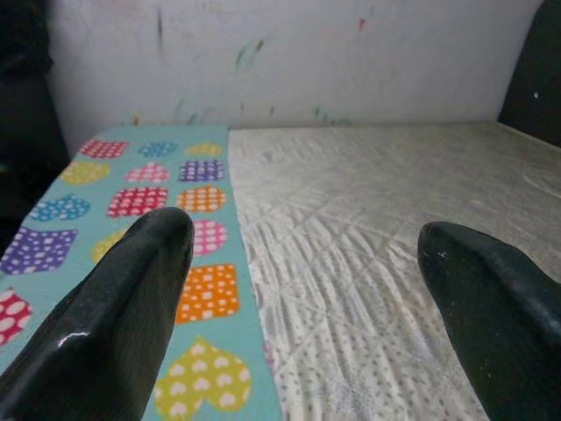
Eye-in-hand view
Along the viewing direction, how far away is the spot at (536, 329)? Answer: It's 0.060 meters away.
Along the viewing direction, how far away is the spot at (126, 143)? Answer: It's 1.155 meters away.
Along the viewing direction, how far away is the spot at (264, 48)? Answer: It's 1.284 meters away.
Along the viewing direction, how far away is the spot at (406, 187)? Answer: It's 0.998 meters away.
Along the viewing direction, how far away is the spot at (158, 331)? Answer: It's 0.080 meters away.
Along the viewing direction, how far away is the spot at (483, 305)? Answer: It's 0.073 meters away.
